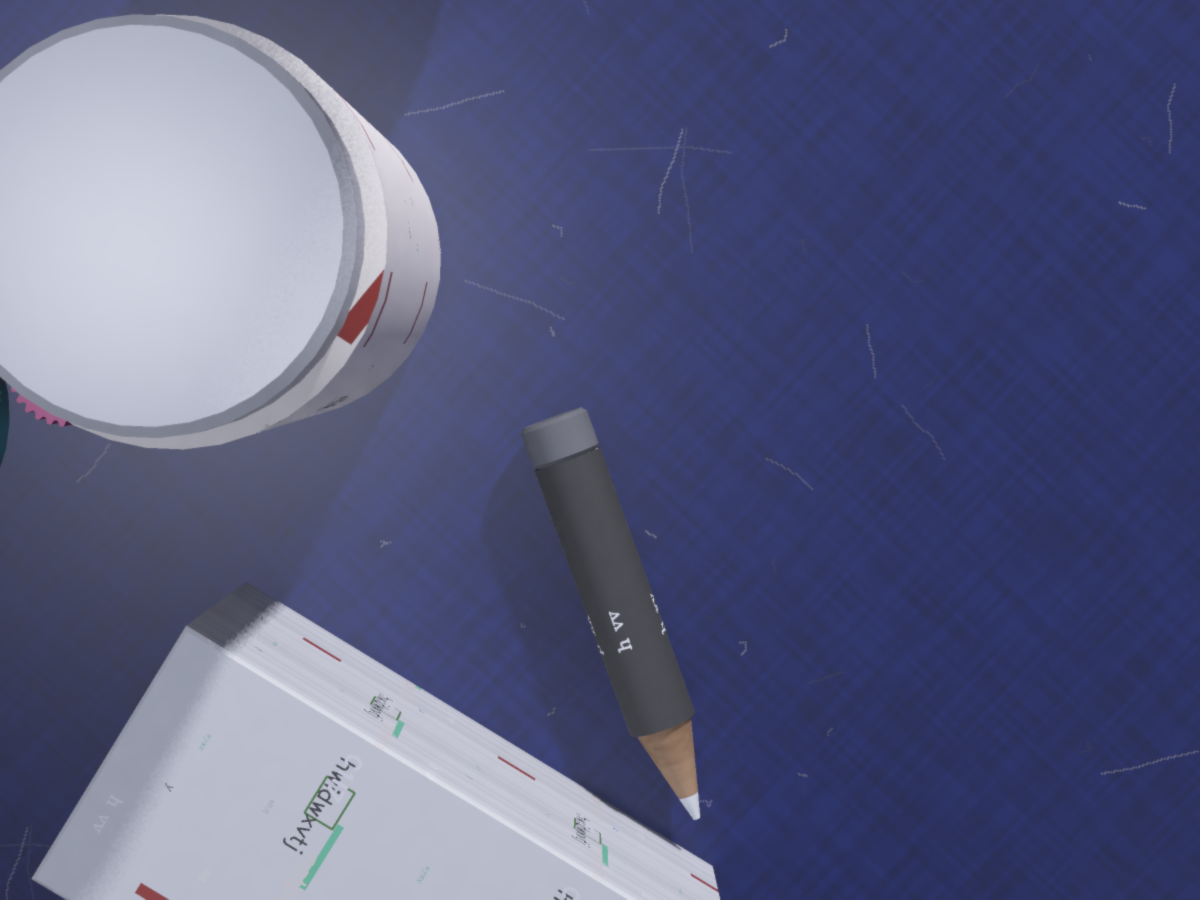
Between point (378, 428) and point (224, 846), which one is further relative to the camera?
point (378, 428)

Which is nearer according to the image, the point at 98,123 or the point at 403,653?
the point at 98,123

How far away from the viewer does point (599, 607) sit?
1.421 feet

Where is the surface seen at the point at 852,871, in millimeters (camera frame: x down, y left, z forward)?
(103, -62, 453)

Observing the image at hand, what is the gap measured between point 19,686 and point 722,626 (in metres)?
0.172

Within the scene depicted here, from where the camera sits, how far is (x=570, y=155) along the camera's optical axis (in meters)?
0.441

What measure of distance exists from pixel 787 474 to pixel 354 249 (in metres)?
0.171

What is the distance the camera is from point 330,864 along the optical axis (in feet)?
1.257

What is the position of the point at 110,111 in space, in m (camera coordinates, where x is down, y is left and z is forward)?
(-0.055, 0.080, 0.300)

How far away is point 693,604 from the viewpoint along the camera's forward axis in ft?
1.472

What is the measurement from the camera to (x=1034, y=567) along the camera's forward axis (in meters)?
0.448

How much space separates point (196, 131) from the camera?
0.986ft

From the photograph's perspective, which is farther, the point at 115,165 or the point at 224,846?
the point at 224,846

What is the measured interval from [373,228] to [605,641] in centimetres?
14.8

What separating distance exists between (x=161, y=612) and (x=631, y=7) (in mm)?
184

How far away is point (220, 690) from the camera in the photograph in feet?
1.249

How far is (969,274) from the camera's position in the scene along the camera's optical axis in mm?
444

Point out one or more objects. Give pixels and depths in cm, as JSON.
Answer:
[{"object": "marker", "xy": [616, 594], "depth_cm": 43.2}]
